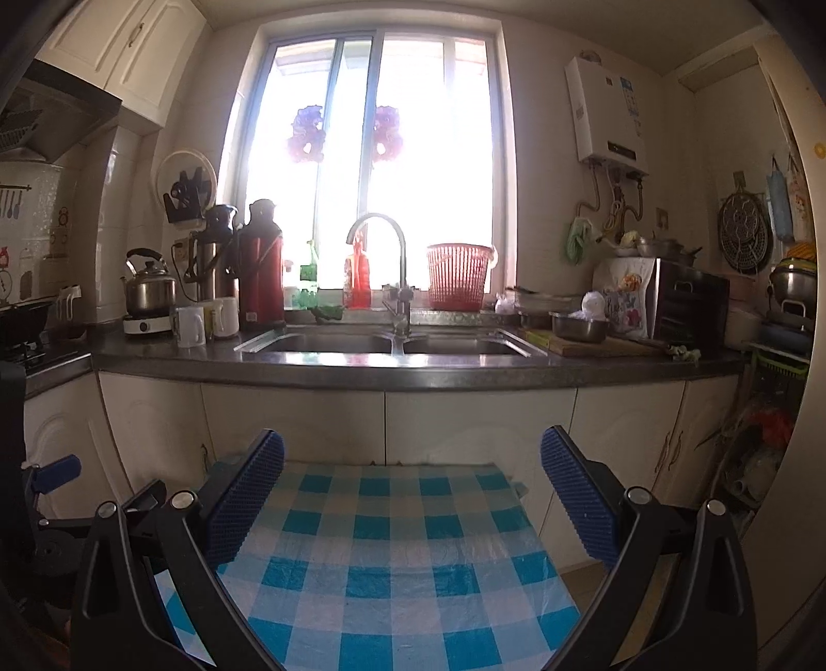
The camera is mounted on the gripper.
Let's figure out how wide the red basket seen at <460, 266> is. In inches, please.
7.4 inches
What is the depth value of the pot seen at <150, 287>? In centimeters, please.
It's about 73.6 centimeters away.
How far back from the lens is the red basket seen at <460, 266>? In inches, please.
39.5 inches or so.
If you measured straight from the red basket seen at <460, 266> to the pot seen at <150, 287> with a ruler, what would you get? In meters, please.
approx 1.020 meters
